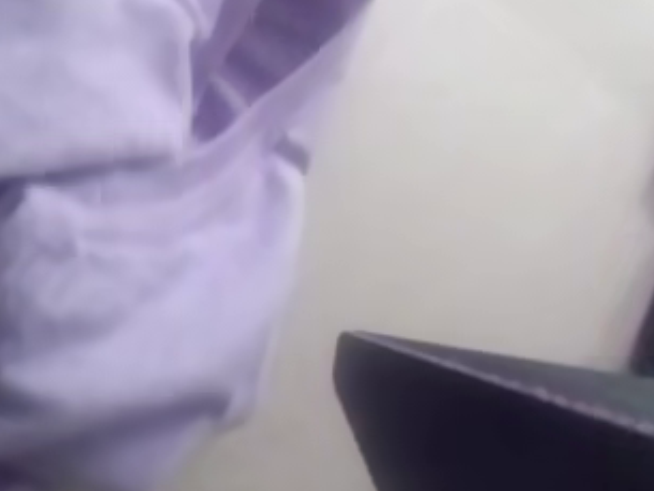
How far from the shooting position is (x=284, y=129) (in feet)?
0.562

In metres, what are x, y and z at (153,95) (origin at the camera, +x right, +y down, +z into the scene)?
(-0.033, -0.028, 0.135)

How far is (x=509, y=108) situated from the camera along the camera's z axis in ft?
0.806

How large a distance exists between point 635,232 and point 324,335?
0.136 metres

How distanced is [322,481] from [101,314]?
11.0cm

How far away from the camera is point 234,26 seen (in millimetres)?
173

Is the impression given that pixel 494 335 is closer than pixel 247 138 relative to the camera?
No

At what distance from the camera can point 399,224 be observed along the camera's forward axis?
8.82 inches

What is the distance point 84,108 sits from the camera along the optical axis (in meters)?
0.125

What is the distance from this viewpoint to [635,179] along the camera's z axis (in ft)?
0.885

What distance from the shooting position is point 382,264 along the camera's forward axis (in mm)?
220

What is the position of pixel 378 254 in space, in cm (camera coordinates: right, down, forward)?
(1.5, 0.3, 22.0)

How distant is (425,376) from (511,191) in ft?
0.541

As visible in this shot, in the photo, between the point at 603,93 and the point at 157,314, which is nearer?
the point at 157,314

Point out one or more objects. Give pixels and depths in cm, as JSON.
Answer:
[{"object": "t-shirt", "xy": [91, 314], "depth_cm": 12.1}]

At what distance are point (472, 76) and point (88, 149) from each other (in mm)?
153

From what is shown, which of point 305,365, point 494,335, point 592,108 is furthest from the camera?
point 592,108

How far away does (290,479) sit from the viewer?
8.05 inches
